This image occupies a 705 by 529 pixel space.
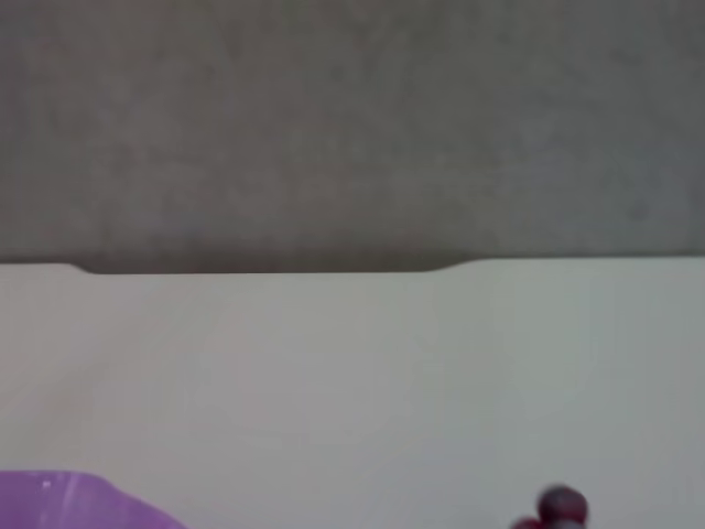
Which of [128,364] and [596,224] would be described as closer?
[128,364]

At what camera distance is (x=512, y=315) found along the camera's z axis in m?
0.492

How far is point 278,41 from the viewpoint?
0.541 metres

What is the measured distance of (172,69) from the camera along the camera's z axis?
1.873 ft

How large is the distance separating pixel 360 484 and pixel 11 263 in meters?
0.516

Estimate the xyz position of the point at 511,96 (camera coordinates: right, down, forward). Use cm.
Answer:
(11.7, -13.1, 51.9)

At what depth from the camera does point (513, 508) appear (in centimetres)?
33.1

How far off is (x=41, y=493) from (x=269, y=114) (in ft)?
1.193

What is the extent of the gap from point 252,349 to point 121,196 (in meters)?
0.249

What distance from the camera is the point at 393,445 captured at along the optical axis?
38.0 cm

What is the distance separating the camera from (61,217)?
26.15 inches

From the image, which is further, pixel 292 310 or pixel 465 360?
pixel 292 310

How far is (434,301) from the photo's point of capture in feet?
1.721

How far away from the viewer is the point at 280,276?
23.44 inches

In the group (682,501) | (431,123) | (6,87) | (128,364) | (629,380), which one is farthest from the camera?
(6,87)

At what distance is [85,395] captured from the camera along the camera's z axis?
0.455m

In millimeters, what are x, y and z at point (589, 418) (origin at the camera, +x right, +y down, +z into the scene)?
(132, 87, 386)

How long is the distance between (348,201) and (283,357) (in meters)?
0.177

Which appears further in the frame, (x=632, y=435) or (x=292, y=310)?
(x=292, y=310)

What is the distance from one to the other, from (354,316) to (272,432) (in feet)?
0.451

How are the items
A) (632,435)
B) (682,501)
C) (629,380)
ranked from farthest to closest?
(629,380) > (632,435) > (682,501)

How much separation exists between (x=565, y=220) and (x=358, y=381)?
238mm

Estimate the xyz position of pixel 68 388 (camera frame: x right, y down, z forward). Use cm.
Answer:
(-20.0, 8.4, 46.3)
